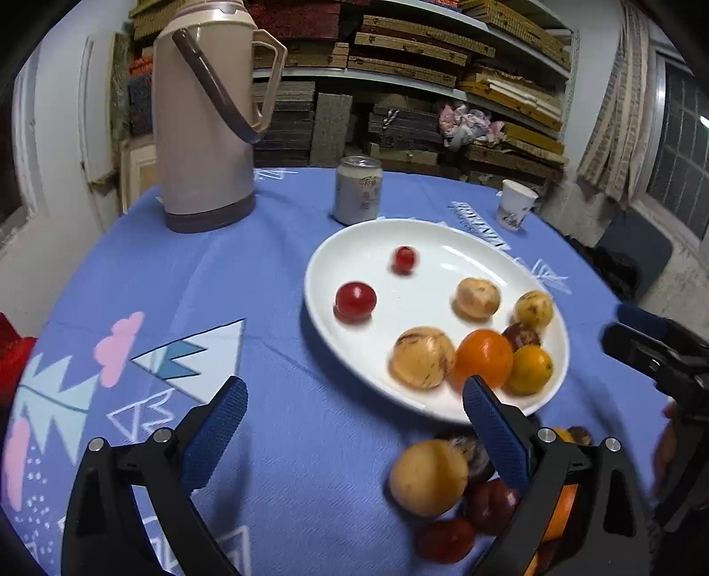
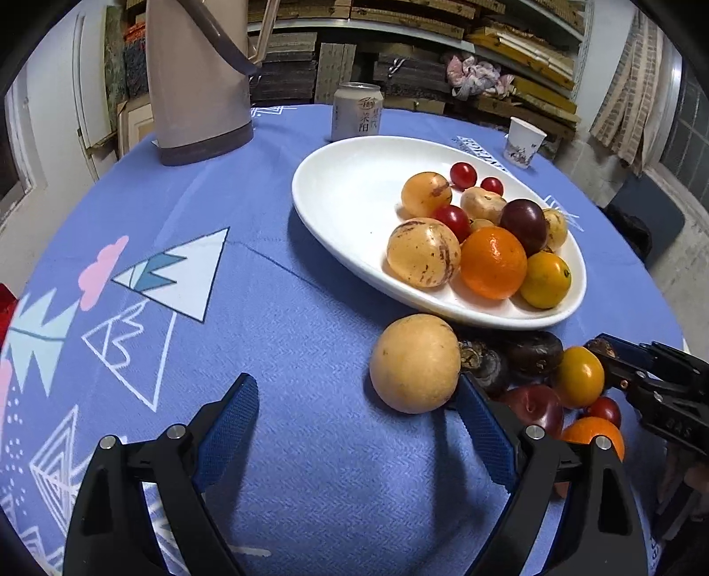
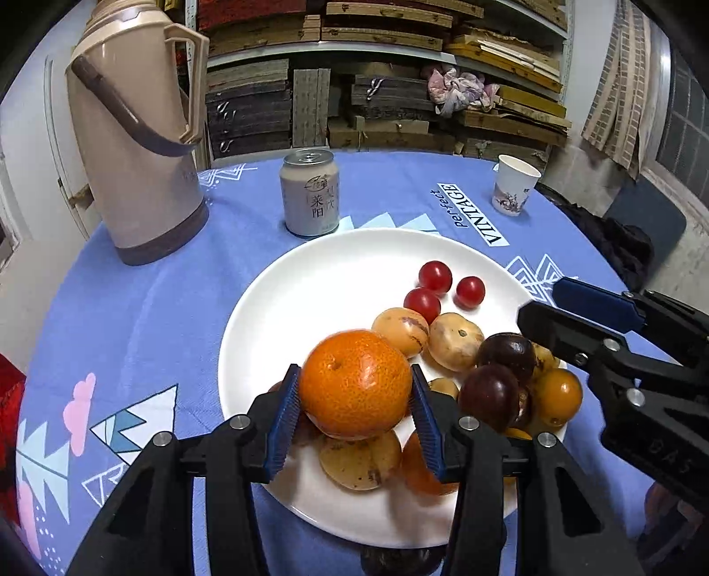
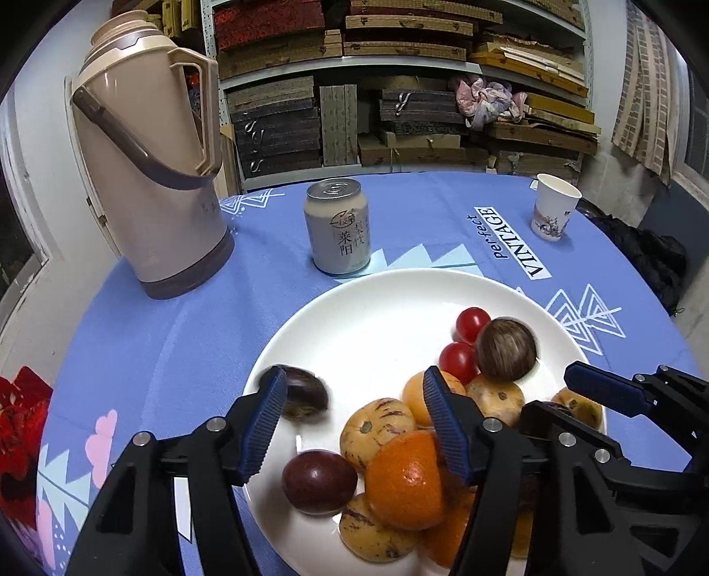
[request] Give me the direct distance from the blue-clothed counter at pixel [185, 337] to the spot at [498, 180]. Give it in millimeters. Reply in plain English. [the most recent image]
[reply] The Euclidean distance from the blue-clothed counter at pixel [185, 337] to the spot at [498, 180] measures 592 mm.
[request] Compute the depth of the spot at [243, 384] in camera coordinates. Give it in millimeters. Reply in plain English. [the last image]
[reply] The estimated depth of the spot at [243, 384] from the camera is 205 mm.
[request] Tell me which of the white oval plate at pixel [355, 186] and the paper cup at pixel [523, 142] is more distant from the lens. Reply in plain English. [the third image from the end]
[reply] For the white oval plate at pixel [355, 186] versus the paper cup at pixel [523, 142], the deeper object is the paper cup.
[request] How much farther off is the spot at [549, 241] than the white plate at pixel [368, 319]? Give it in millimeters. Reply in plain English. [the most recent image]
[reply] The camera's distance to the spot at [549, 241] is greater than its distance to the white plate at pixel [368, 319] by 95 mm.
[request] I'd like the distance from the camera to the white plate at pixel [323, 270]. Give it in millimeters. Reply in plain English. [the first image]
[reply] The white plate at pixel [323, 270] sits 238 mm from the camera.
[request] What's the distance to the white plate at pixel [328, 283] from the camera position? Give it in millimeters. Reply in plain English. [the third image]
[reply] The white plate at pixel [328, 283] lies at roughly 236 mm from the camera.
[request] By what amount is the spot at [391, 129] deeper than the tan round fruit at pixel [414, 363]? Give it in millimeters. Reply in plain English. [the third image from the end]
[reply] The spot at [391, 129] sits deeper in the scene than the tan round fruit at pixel [414, 363], by 291 mm.
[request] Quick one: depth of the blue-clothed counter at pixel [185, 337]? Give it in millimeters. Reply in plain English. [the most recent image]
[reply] Relative to the camera, the blue-clothed counter at pixel [185, 337] sits at a depth of 244 mm.
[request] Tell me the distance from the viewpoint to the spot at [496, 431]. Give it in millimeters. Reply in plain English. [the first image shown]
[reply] Measured from the camera, the spot at [496, 431] is 77 mm away.
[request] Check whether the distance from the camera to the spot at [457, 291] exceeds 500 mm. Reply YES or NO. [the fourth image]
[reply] NO.
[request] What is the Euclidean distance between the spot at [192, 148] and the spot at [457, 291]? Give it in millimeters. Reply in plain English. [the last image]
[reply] The distance from the spot at [192, 148] to the spot at [457, 291] is 318 mm.
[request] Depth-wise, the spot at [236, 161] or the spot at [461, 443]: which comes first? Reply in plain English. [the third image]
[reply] Looking at the spot at [236, 161] and the spot at [461, 443], the camera sits closer to the spot at [461, 443].
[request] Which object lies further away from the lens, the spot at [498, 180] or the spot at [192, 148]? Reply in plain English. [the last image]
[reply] Depth comparison of the spot at [498, 180] and the spot at [192, 148]: the farther is the spot at [498, 180].
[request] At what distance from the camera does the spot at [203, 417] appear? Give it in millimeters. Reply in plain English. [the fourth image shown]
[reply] The z-distance from the camera to the spot at [203, 417] is 183 mm.
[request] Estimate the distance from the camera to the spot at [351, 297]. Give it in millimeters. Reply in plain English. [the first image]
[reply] The spot at [351, 297] sits 213 mm from the camera.
